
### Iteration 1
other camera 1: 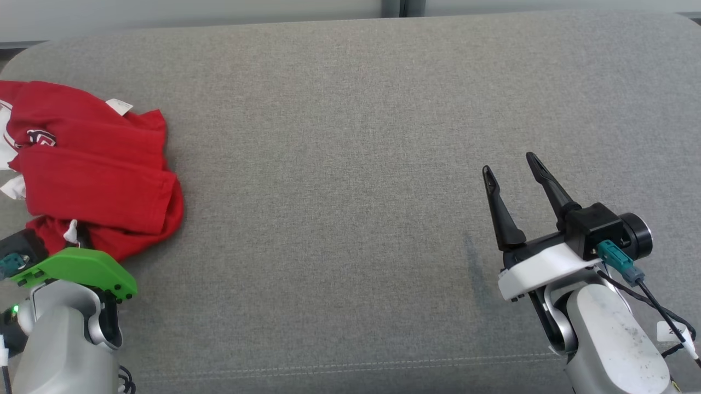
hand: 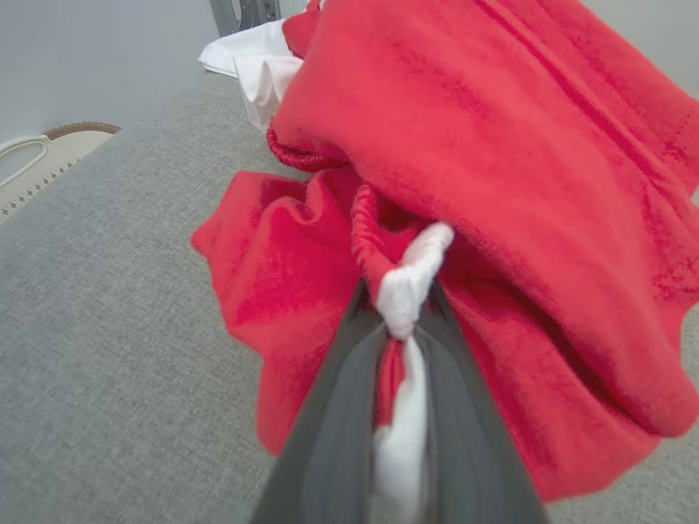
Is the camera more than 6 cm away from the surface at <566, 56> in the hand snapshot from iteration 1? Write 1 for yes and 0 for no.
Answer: 1

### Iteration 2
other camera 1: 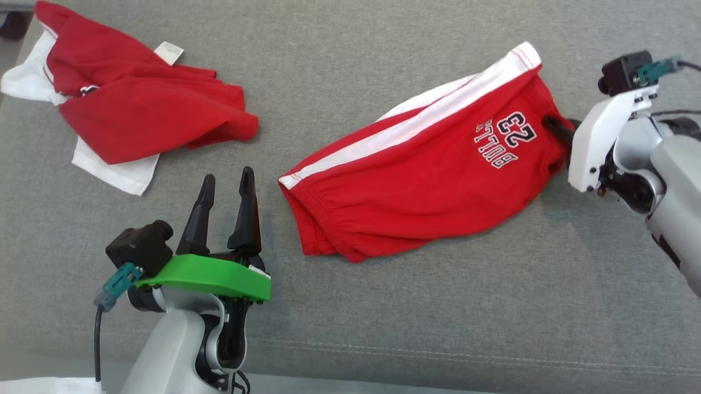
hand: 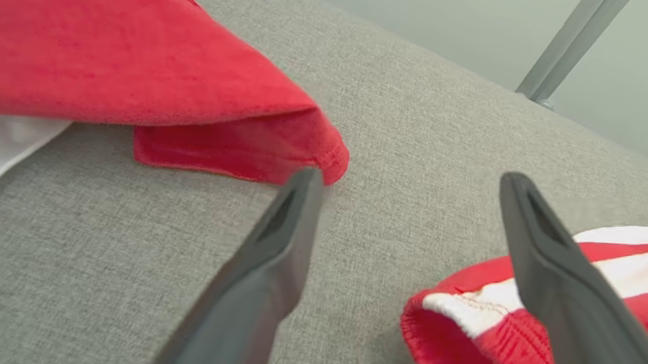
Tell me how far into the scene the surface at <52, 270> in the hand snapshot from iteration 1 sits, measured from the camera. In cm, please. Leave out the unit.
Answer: 16.5
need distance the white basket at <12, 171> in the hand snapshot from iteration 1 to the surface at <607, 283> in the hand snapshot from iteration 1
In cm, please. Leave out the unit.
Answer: 64.2
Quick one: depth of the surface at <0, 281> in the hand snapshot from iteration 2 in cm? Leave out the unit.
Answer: 15.5
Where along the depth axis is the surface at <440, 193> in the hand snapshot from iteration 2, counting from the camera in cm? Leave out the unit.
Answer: 24.3
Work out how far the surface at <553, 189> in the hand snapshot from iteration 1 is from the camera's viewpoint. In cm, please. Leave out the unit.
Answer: 9.4
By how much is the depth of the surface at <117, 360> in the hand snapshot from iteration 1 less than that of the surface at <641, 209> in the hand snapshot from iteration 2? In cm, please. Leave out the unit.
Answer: 17.1
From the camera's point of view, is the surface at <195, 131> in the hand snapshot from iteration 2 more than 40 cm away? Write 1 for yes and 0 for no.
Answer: 0
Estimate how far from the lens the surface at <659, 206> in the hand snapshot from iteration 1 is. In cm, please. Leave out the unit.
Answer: 10.5
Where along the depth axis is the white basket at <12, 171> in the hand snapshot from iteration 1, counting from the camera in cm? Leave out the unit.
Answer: 47.2
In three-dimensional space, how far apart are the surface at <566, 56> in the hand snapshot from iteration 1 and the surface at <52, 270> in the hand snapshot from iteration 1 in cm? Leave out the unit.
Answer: 22.4
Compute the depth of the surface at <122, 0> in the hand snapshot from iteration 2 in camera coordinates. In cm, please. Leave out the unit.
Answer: 16.8
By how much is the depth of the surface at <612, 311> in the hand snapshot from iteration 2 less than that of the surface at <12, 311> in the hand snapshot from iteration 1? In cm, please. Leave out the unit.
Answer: 9.3
